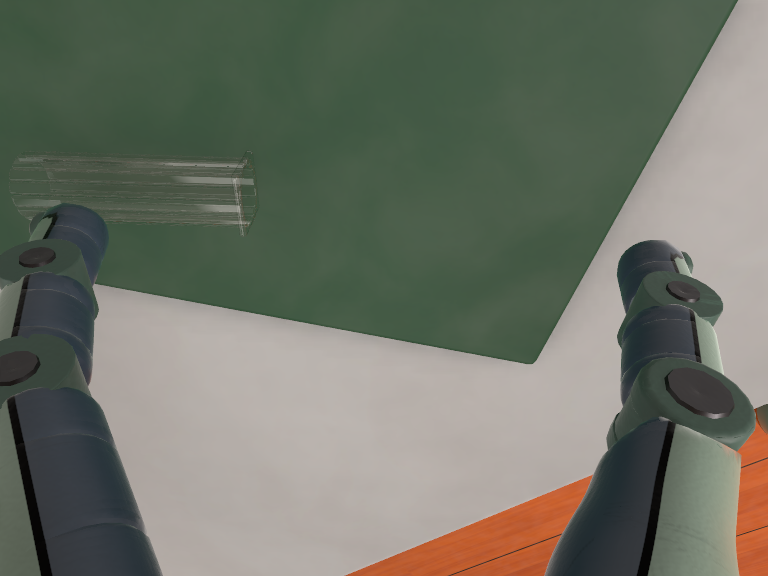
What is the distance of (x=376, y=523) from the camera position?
395 millimetres

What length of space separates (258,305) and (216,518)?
223 millimetres

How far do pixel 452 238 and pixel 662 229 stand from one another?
0.101 meters

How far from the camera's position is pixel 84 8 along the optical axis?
0.181m

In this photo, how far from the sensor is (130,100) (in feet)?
0.652

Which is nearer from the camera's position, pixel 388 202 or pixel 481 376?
pixel 388 202

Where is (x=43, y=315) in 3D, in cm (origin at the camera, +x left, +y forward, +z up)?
(4.1, 6.3, -0.3)

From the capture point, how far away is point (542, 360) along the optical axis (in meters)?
0.296

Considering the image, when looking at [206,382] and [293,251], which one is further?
[206,382]

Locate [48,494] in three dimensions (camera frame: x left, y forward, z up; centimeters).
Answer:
(2.9, 4.5, -1.8)

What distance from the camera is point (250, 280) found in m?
0.247

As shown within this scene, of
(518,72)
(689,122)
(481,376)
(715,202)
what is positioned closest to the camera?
(518,72)

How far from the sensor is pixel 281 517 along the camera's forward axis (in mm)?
391

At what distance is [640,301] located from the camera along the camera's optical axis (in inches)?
3.13

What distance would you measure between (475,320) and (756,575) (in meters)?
2.471

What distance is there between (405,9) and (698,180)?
0.489 ft

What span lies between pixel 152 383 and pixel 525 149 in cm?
24.4

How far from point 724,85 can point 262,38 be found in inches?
7.06

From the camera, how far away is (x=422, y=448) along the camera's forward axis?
34.2cm

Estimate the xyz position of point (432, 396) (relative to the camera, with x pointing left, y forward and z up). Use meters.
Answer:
(-0.029, 0.314, -0.065)

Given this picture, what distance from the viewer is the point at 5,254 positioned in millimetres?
73

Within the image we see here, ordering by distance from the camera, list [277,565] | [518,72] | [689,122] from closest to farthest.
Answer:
1. [518,72]
2. [689,122]
3. [277,565]

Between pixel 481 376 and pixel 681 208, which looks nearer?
pixel 681 208
